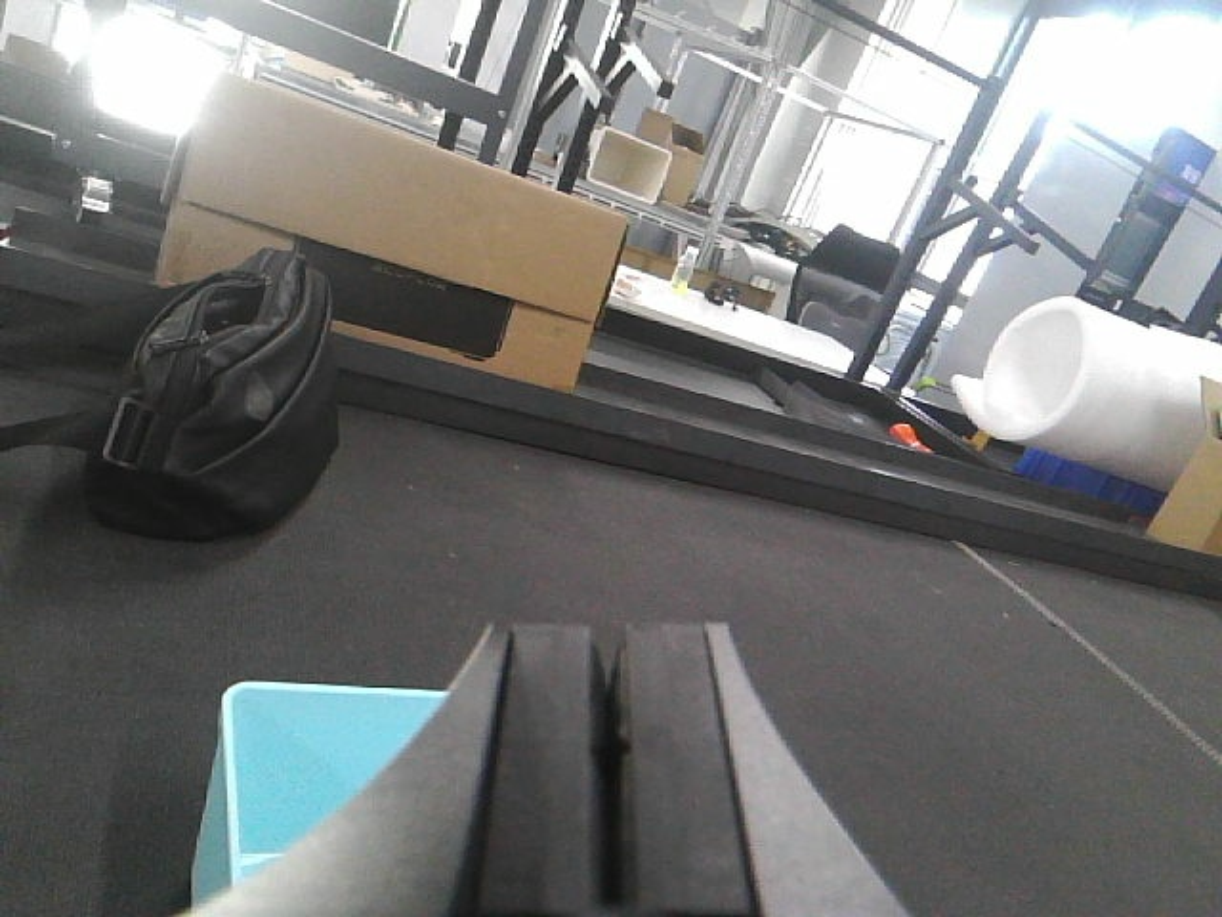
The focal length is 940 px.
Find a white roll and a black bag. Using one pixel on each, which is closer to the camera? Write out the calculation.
White roll: pixel (1089, 386), depth ≈ 161.8 cm
Black bag: pixel (218, 434), depth ≈ 68.5 cm
Comparison: 68.5 < 161.8
Answer: black bag
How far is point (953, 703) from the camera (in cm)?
94.4
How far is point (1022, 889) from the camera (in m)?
0.70
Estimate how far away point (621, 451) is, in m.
1.21
